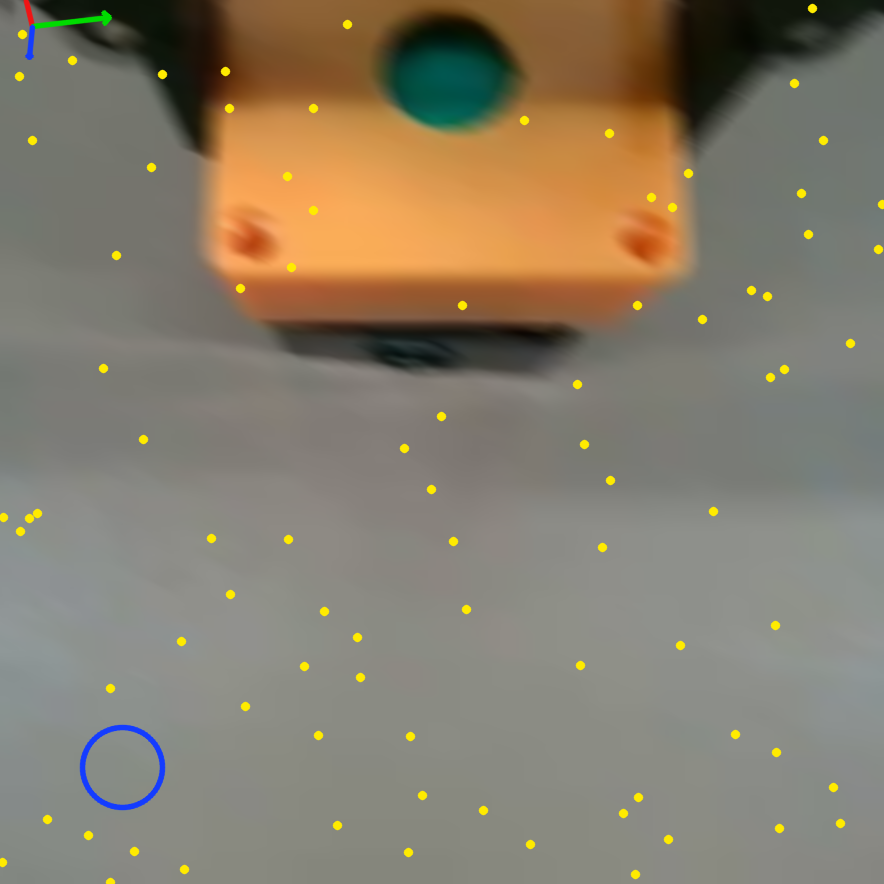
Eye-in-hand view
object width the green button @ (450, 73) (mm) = 22
